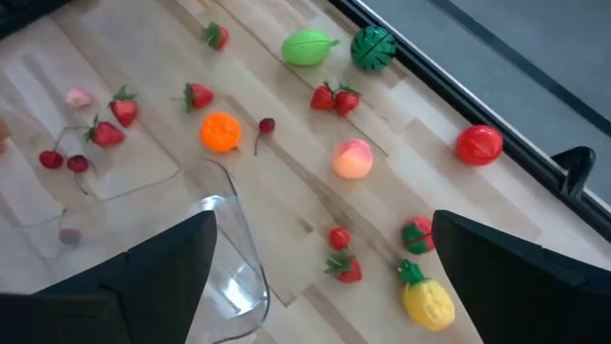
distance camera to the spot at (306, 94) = 18 inches
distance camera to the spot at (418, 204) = 16 inches
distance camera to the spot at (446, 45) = 63 inches
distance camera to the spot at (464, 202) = 16 inches
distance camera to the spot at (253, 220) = 16 inches
